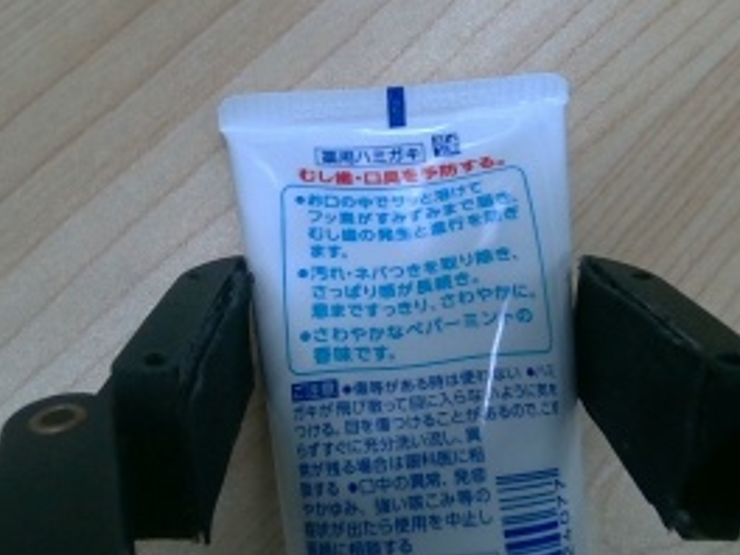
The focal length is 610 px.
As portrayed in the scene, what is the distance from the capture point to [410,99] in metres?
0.092

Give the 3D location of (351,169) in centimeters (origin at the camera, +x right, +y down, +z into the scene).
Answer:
(-0.3, -1.6, 8.8)

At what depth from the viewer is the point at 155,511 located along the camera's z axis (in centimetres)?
7.0

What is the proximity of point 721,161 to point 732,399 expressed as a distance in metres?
0.067

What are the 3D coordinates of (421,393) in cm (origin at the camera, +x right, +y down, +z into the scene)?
(0.8, 1.8, 9.3)

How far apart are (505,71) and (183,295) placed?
2.93 inches

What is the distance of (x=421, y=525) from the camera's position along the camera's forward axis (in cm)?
9.0

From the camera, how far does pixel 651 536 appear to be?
0.373ft

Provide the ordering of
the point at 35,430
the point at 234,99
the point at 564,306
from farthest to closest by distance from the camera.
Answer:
the point at 234,99 → the point at 564,306 → the point at 35,430

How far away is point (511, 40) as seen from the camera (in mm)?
116

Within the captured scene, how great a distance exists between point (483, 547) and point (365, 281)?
4.3 cm

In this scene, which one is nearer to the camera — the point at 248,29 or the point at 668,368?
the point at 668,368

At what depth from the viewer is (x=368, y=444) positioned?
0.092 m

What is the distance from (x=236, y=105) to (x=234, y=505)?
0.072 meters

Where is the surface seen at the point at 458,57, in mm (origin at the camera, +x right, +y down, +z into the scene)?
(17, -42, 116)

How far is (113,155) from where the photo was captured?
11.1cm

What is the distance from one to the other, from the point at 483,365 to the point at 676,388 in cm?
2.9

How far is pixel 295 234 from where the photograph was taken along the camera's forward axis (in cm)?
8.6

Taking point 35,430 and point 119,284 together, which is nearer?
point 35,430

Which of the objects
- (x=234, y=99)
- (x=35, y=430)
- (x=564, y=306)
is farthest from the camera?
(x=234, y=99)

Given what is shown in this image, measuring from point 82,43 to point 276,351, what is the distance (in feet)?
0.245

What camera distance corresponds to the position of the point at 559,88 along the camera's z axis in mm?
109
